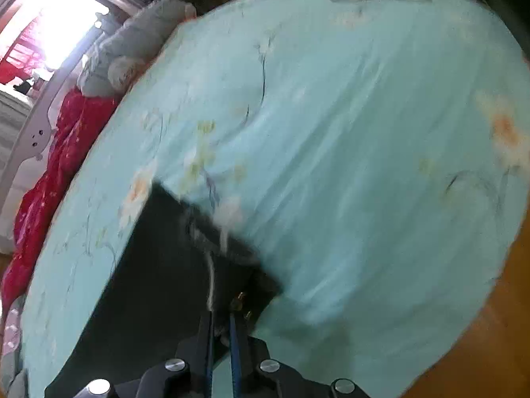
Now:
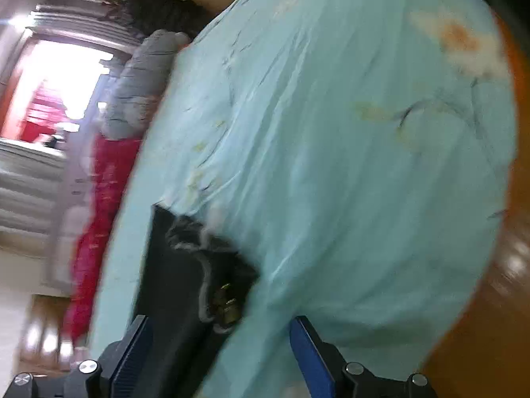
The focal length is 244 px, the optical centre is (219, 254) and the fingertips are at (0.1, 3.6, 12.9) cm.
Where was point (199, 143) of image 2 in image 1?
[209, 123]
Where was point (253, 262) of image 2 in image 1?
[279, 274]
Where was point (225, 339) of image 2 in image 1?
[228, 349]
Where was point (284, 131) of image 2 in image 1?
[343, 149]
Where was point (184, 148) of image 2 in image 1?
[182, 123]
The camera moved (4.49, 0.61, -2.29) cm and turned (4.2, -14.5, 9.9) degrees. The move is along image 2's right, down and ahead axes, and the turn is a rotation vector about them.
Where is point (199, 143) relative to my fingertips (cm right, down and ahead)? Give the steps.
Same point in image 1: (209, 123)
Lens distortion: large, but it has little effect on this depth
Corrected for the turn = (209, 123) rotated by (-4.2, 14.5, -9.9) degrees = (250, 142)
Parallax in x = 250 − 199 = 51 px
Pixels from centre = 250 − 219 = 31 px
Depth = (focal length × move right − pixels from centre × move ahead) ÷ parallax = (244 × 4.49 − 31 × (-2.29)) ÷ 51 = (1095.56 − (-70.99)) ÷ 51 = 1166.55 ÷ 51 = 22.9 cm
Right of the camera ≈ -2.1 cm
Down from the camera ≈ -11.3 cm
From the fingertips = (right, down, depth) − fingertips = (-2.1, -11.3, 22.9) − (0.1, 3.6, 12.9) = (-2.2, -14.9, 10.0) cm
Between the fingers? no
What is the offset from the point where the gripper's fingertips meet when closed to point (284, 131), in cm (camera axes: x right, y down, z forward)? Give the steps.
Same point in image 1: (343, 149)
Lens distortion: too large to triangulate
Estimated depth ≈ 11.7 cm
Right of the camera ≈ 3.5 cm
Down from the camera ≈ -6.7 cm
From the fingertips = (right, down, depth) − fingertips = (3.5, -6.7, 11.7) − (0.1, 3.6, 12.9) = (3.4, -10.3, -1.2) cm
Between the fingers? no
